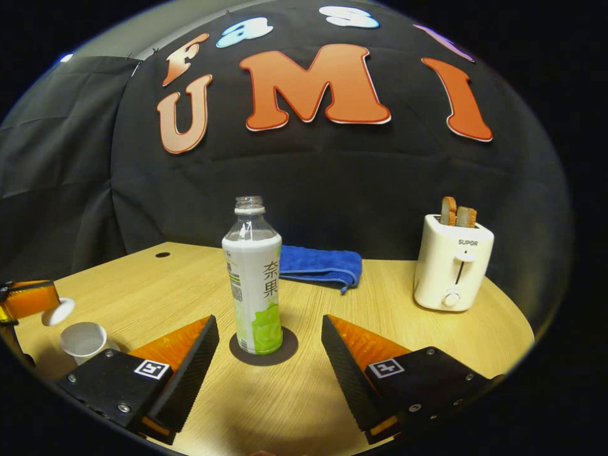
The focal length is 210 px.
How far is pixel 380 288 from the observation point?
1.216 ft

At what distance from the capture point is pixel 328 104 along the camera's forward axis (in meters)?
0.391

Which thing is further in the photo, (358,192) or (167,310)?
(358,192)

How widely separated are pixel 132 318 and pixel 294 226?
435 mm

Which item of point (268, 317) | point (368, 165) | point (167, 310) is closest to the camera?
point (268, 317)

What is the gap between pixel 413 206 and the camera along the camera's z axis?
0.427m

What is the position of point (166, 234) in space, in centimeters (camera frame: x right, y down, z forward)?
(-51.6, 2.6, 64.4)

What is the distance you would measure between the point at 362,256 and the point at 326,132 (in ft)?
1.173

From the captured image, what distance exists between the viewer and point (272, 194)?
50.3 cm

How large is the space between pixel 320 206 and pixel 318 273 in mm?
186

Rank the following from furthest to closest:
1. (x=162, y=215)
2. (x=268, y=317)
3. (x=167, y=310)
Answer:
(x=162, y=215) → (x=167, y=310) → (x=268, y=317)

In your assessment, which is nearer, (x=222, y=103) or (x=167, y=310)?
(x=167, y=310)

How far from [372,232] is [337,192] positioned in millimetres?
137

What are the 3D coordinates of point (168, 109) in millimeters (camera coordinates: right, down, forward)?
(-448, -492, 482)

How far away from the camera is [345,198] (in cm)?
46.7

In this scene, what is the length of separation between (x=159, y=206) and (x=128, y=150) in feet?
1.073

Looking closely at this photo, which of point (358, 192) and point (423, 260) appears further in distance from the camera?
point (358, 192)

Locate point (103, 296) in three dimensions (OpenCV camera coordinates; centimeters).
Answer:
(-42.7, 17.3, 25.3)

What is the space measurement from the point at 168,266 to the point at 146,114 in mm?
687

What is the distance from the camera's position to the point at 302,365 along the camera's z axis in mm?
188

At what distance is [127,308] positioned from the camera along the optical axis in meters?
0.243

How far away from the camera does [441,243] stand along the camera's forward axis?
25.0 cm

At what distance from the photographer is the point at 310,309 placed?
1.016 ft
